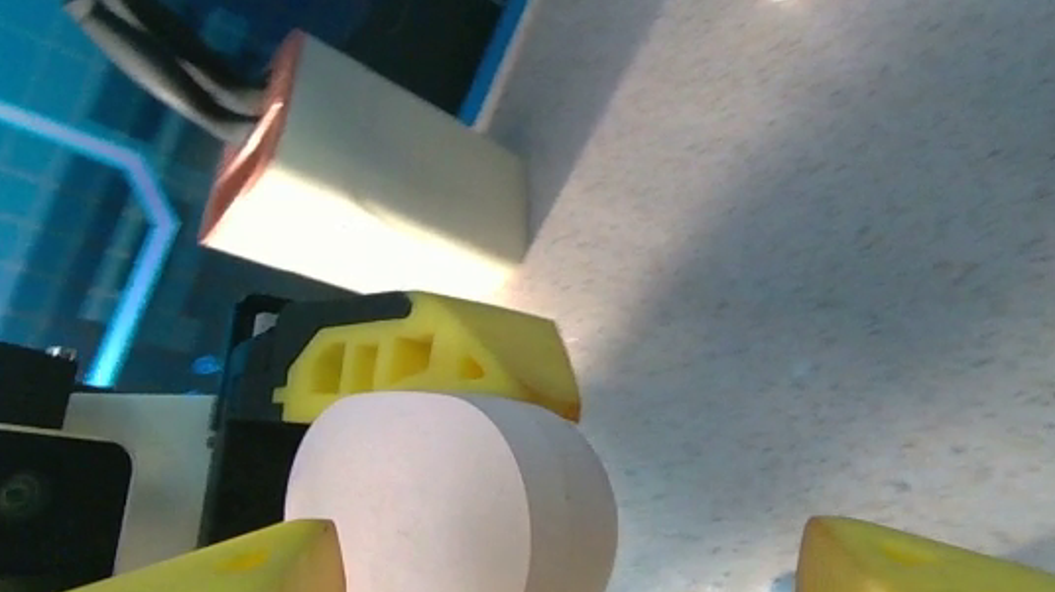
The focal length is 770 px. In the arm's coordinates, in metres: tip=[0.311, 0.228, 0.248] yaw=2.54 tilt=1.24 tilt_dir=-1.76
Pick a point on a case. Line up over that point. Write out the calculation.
Case: at (447, 530)
Spot straight below the gripper: below the picture
Offset right in the picture: about -0.019 m
Offset up in the picture: about 0.006 m
Picture right, in the arm's axes = (cos(yaw), sin(yaw)) = (cos(2.54), sin(2.54)) = (-0.824, 0.566)
Picture up, in the arm's axes = (-sin(yaw), cos(yaw)) = (-0.566, -0.824)
Move = offset right * picture right + offset up * picture up = -0.019 * (-0.824, 0.566) + 0.006 * (-0.566, -0.824) = (0.012, -0.016) m
Target = tip + move = (0.311, 0.228) + (0.012, -0.016) = (0.323, 0.212) m
Length of the move = sqrt(0.012^2 + (-0.016)^2) = 0.02000 m
Lined up already (within 0.02 m)? 0.02000 >= 0.02, so no
